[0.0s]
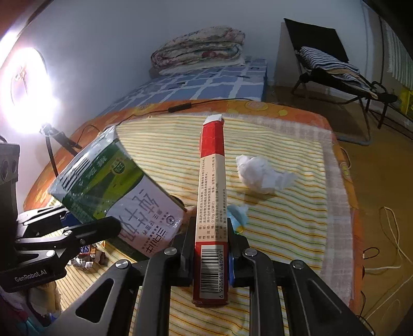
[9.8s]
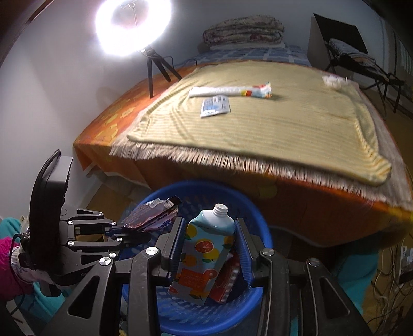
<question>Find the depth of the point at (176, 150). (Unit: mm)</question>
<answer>approx. 254 mm</answer>
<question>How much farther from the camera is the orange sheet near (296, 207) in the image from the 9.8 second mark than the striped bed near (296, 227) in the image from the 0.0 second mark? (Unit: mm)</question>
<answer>43 mm</answer>
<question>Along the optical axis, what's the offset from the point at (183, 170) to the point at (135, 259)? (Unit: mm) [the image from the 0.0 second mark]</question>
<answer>approx. -112 mm</answer>
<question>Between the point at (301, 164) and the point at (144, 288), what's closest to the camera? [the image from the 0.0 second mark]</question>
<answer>the point at (144, 288)</answer>
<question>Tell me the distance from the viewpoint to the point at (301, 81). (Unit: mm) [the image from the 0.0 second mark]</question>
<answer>approx. 718 mm</answer>
